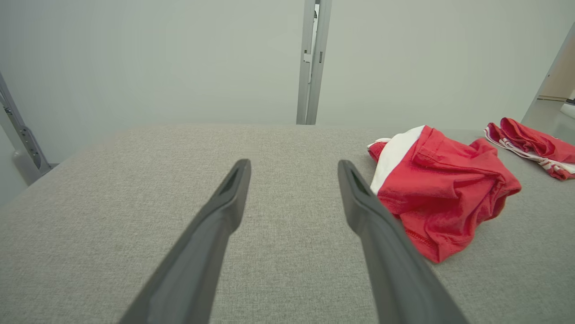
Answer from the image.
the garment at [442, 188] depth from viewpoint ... 22 centimeters.
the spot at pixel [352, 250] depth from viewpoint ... 23 centimeters.
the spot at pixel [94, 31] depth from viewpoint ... 64 centimeters.
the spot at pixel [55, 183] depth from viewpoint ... 30 centimeters.
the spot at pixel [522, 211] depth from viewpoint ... 29 centimeters.
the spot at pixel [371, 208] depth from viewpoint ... 8 centimeters.
